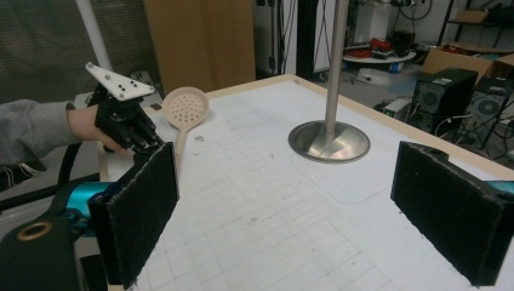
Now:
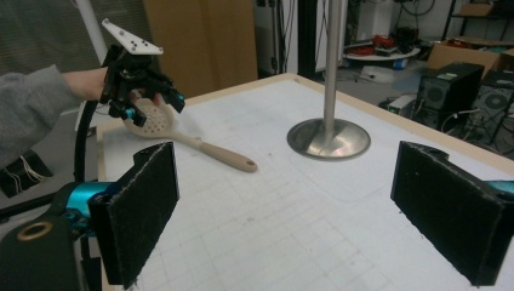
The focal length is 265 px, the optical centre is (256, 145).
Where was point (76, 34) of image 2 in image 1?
[73, 27]
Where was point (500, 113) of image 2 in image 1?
[491, 119]
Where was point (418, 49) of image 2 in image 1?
[414, 53]
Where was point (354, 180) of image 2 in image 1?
[355, 182]
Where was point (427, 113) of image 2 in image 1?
[421, 117]
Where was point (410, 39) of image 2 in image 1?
[406, 43]
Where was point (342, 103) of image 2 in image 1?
[341, 106]
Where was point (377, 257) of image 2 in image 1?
[377, 258]
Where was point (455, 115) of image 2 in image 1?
[448, 120]
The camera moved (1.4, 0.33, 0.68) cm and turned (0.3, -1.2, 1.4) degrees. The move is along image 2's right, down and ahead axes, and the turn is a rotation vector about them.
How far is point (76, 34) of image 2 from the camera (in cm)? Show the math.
Same point in image 1: (73, 27)
Lens distortion: small
Without the rotation = (73, 27) rotated by (-0.3, 1.2, -1.4) degrees = (79, 35)
Shift in x = 79 − 76 = 3 px, too small to triangulate
Depth by eye ≈ 233.5 cm
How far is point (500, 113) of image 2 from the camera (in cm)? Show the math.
Same point in image 1: (491, 119)
Lens distortion: small
Without the rotation = (491, 119) rotated by (-0.3, 1.2, -1.4) degrees = (500, 114)
Shift in y = 114 − 113 = 1 px, too small to triangulate
Depth by eye ≈ 143.4 cm
